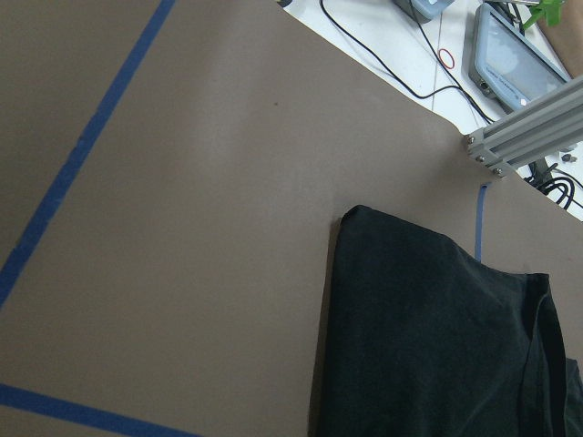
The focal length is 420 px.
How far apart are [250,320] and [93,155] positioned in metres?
0.162

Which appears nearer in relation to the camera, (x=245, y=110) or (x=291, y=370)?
(x=291, y=370)

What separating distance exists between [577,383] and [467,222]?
23.3 centimetres

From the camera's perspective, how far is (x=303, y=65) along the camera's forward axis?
0.429m

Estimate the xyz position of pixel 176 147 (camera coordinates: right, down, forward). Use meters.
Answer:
(-0.089, -0.057, 0.328)

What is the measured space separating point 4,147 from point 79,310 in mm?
114

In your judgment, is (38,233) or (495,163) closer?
(38,233)

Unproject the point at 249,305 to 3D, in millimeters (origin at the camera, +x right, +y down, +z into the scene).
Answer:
(-32, 64, 319)

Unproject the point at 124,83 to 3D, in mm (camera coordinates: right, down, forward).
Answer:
(-127, -105, 322)

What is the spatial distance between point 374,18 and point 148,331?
2.079 ft

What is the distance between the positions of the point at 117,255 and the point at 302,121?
0.212m

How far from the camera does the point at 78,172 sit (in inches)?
11.22

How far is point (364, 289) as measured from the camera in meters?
0.379

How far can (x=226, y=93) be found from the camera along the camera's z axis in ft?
1.209

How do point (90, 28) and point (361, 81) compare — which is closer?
point (90, 28)

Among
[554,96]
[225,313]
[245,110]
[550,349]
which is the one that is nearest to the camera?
[225,313]

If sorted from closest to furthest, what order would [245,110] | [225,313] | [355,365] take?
[225,313], [355,365], [245,110]

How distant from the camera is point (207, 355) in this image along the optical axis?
292 mm

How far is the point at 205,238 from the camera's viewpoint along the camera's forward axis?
1.041ft

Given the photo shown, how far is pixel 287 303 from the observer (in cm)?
33.6

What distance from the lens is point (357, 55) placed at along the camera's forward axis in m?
0.649

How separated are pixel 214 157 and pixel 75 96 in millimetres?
107

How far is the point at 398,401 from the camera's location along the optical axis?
0.359 m
